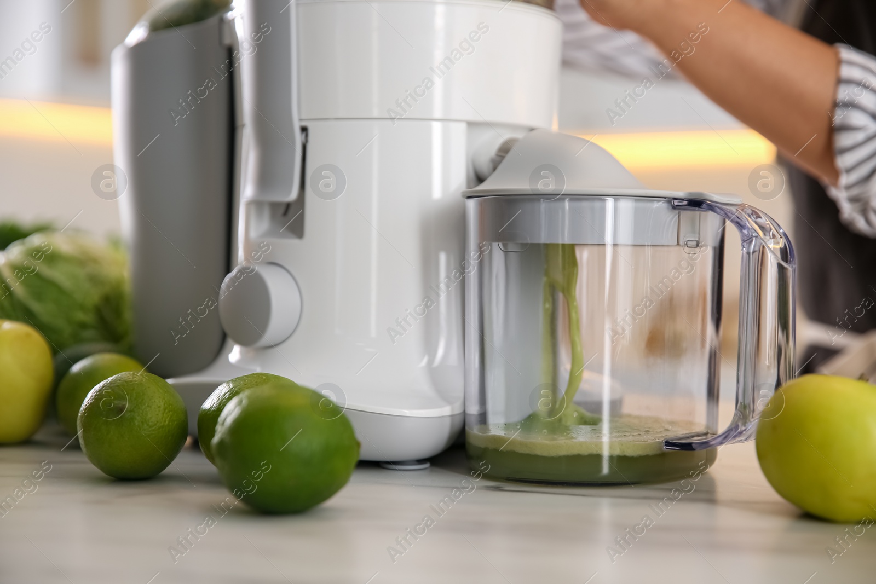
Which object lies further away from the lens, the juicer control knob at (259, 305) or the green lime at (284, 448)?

the juicer control knob

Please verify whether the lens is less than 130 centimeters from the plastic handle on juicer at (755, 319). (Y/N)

Y

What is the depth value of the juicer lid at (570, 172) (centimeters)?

59.9 centimeters

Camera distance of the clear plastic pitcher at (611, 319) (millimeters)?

592 millimeters

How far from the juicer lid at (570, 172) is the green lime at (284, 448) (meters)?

0.192 meters

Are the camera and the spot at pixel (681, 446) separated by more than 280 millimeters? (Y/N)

Y

